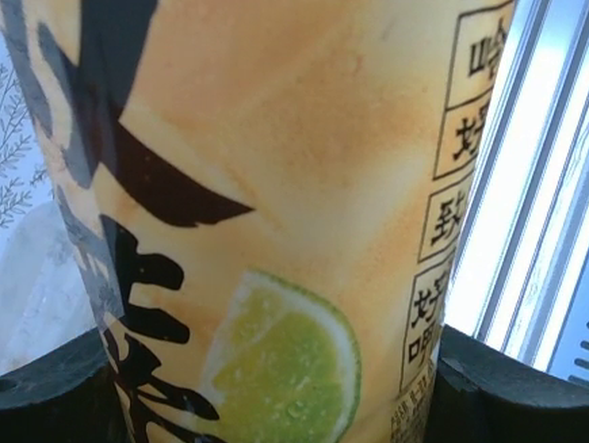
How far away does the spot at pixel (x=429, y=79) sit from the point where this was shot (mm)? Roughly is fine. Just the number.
52

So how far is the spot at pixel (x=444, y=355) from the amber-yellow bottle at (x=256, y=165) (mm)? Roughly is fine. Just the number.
58

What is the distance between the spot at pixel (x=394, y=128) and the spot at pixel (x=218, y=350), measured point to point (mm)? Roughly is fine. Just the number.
33

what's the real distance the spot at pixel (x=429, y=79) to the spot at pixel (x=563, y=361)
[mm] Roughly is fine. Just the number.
325

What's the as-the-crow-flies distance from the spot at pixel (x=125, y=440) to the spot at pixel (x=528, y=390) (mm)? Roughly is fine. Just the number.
62

